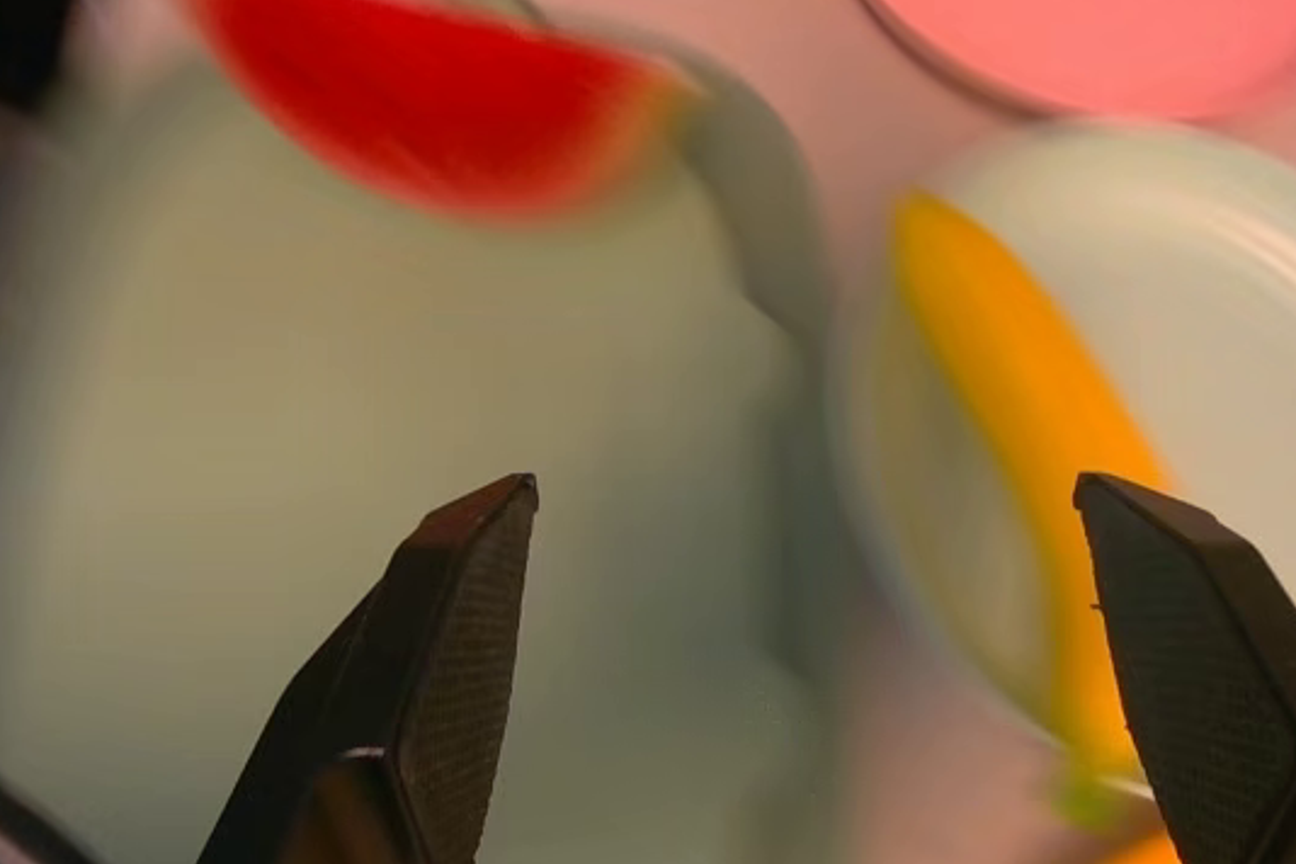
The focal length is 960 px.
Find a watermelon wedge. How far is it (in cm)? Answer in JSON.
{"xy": [467, 112], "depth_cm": 24.0}
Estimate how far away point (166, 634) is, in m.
0.234
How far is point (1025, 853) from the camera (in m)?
0.241
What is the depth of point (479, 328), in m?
0.265
